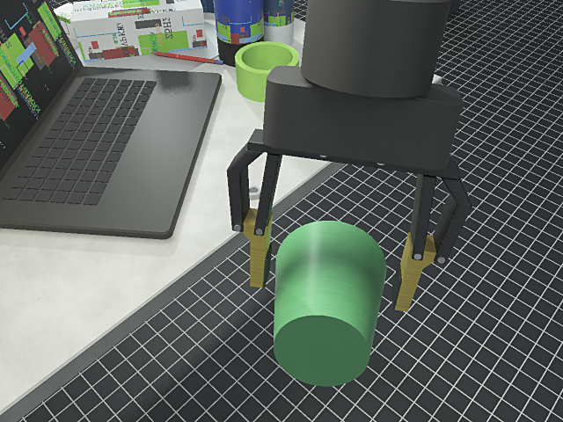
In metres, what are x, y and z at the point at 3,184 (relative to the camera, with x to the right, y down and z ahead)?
(-0.330, -0.032, 0.592)

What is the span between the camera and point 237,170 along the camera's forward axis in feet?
1.023

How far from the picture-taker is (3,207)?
566 millimetres

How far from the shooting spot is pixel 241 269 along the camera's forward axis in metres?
1.351

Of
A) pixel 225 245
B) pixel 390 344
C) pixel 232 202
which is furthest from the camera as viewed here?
pixel 390 344

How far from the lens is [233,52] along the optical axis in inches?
30.96

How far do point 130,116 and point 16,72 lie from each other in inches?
5.80

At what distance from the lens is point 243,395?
1107 millimetres

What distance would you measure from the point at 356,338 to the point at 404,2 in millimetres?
198

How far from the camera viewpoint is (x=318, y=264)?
351mm

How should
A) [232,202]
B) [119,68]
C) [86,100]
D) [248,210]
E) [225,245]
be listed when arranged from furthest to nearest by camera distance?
1. [119,68]
2. [86,100]
3. [225,245]
4. [248,210]
5. [232,202]

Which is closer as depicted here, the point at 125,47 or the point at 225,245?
the point at 225,245

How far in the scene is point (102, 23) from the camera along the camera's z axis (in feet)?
2.553

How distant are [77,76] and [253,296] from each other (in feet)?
2.363

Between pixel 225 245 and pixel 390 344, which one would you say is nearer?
pixel 225 245

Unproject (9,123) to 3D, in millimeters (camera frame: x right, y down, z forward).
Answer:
(-336, -108, 617)

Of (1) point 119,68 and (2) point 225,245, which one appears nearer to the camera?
(2) point 225,245

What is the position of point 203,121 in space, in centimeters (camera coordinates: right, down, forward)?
(-10.6, -12.2, 68.1)

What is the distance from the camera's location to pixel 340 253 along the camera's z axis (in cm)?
35.9

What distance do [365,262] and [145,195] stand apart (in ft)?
1.023

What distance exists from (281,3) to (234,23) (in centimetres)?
9.7

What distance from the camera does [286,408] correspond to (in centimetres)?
108.7

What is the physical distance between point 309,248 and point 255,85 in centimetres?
41.4
